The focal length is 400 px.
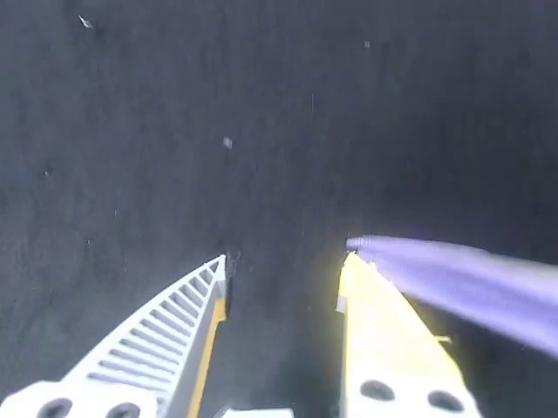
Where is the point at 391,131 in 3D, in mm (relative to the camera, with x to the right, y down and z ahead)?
(85, -50, 276)

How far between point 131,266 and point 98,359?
212 mm

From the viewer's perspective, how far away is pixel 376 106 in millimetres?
275

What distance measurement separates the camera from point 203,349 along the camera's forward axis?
99 millimetres

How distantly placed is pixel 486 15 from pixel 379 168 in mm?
126

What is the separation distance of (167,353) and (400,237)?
227 mm

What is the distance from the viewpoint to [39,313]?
28.7 centimetres

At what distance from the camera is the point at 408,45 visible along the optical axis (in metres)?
0.27

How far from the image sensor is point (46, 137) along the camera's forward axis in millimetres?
279

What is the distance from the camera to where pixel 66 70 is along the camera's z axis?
27.6 cm

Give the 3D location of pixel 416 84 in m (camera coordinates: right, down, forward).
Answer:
(0.101, -0.082, 0.274)

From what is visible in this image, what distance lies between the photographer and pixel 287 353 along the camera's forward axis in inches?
11.26

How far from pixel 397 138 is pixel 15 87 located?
26.9cm

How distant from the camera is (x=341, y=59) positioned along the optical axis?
0.896ft

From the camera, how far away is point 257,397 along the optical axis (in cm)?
28.8

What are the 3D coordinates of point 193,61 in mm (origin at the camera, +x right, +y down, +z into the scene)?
(-53, -98, 274)

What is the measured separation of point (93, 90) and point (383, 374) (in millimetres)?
268

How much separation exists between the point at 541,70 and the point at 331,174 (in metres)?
0.16
